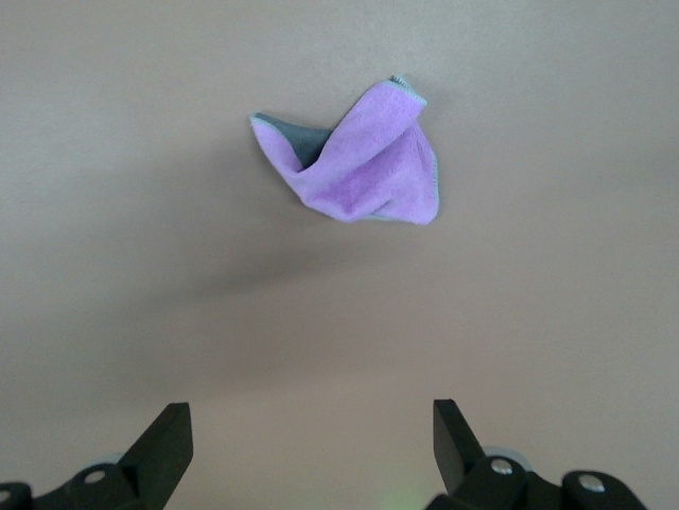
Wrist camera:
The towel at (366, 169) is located 0.272 m from the end effector's fingertips.
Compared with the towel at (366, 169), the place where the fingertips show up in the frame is lower.
